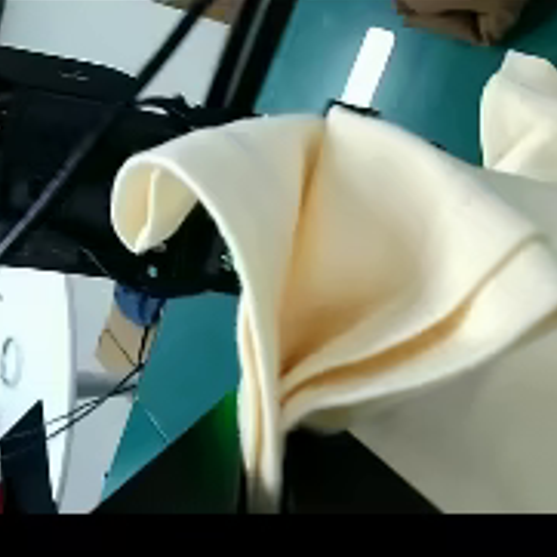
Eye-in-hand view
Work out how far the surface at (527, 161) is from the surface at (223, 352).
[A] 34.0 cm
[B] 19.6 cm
[A]
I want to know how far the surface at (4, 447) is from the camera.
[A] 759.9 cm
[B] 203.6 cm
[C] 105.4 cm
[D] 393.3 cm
[C]
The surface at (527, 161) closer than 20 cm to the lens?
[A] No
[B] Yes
[A]
